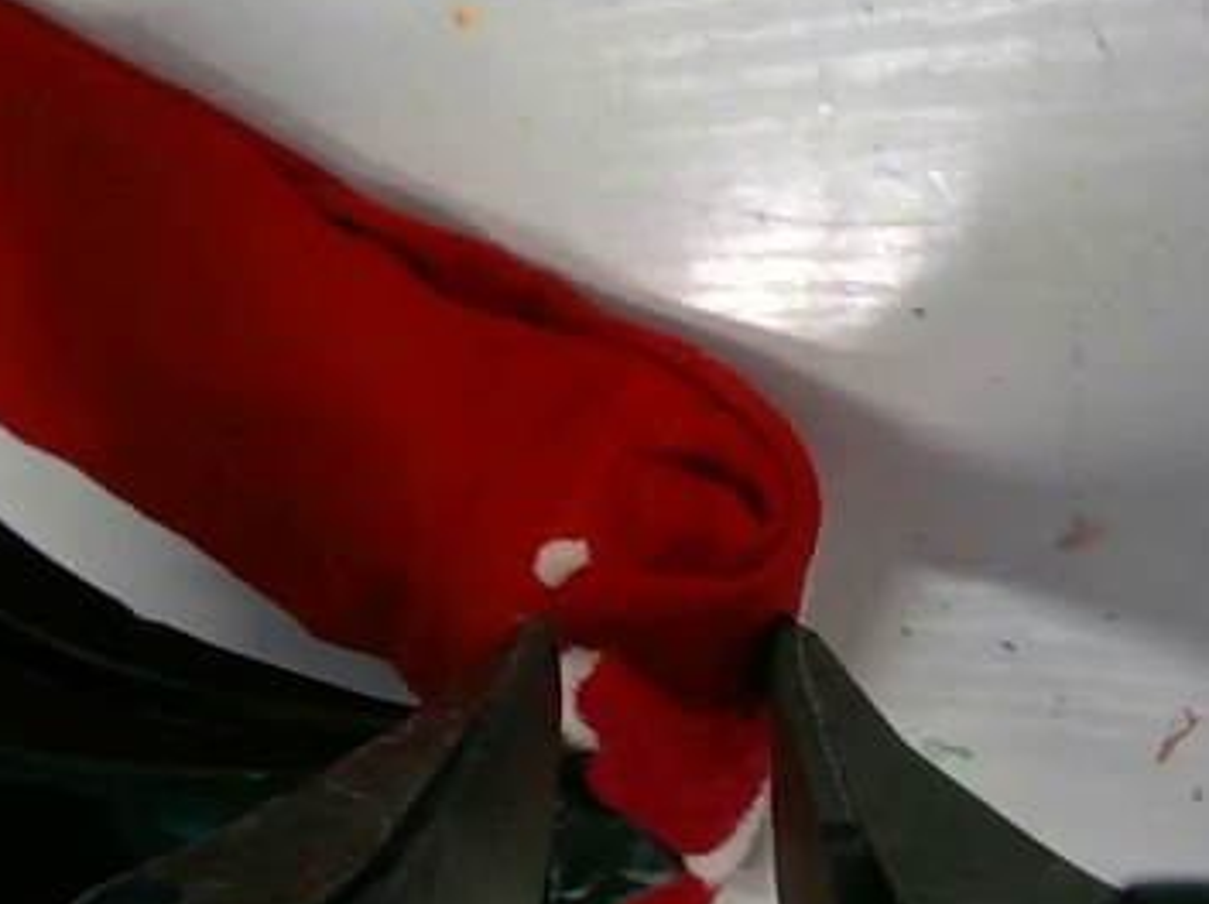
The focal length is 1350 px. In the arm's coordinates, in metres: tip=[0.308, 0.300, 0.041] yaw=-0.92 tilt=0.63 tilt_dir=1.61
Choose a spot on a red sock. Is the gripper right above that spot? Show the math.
Red sock: pixel (333, 388)
Where the gripper would land: (719, 604)
Offset right in the image ≈ -0.066 m
Offset up in the image ≈ 0.010 m
Image right, in the arm's axes = (cos(yaw), sin(yaw)) = (cos(-0.92), sin(-0.92)) = (0.606, -0.796)
Image up, in the arm's axes = (-sin(yaw), cos(yaw)) = (0.796, 0.606)
Move = offset right * image right + offset up * image up = -0.066 * (0.606, -0.796) + 0.010 * (0.796, 0.606) = (-0.032, 0.059) m
New position = tip + move = (0.308, 0.300) + (-0.032, 0.059) = (0.276, 0.359) m
Length of the move = sqrt((-0.032)^2 + 0.059^2) = 0.067 m
Lined up (within 0.02 m)? 0.067 >= 0.02, so no
